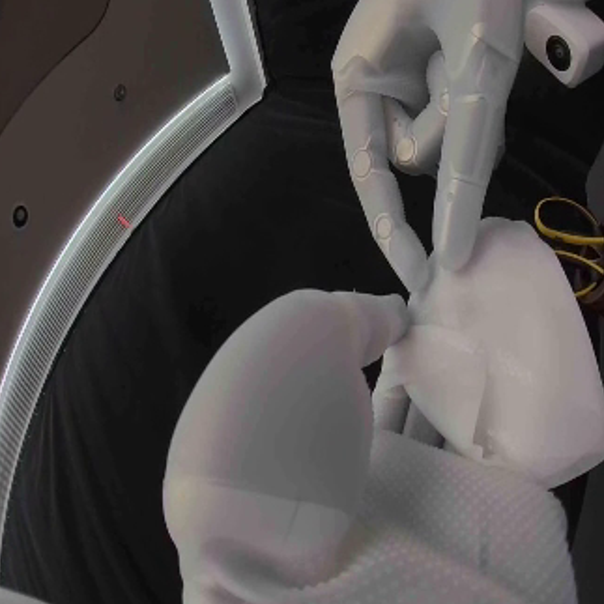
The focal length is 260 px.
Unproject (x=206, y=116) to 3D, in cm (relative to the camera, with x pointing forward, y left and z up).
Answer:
(124.6, 55.6, 81.8)

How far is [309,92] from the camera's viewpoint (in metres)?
1.24

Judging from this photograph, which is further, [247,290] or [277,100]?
[277,100]

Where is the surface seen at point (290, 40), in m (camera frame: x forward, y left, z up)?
(1.116, 0.106, 1.136)

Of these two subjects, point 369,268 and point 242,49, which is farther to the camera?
point 242,49

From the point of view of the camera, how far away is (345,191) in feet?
2.83

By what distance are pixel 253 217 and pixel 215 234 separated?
0.16 m

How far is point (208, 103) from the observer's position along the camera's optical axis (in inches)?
48.13

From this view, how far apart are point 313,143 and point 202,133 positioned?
679 millimetres

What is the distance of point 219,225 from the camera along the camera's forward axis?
981mm

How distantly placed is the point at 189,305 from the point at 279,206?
0.43 meters

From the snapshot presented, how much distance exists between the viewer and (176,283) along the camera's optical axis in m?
0.92

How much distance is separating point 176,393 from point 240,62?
1.40m

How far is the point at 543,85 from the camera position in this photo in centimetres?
52.1

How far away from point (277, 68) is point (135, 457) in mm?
1675

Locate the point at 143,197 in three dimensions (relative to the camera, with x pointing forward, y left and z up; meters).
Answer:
(1.170, 0.842, 0.433)

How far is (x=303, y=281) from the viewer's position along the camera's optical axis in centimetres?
75.6

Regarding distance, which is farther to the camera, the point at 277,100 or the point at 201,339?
the point at 277,100

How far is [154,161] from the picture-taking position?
1148 mm

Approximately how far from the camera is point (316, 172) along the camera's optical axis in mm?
947

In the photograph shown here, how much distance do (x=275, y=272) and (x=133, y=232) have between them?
0.91 metres
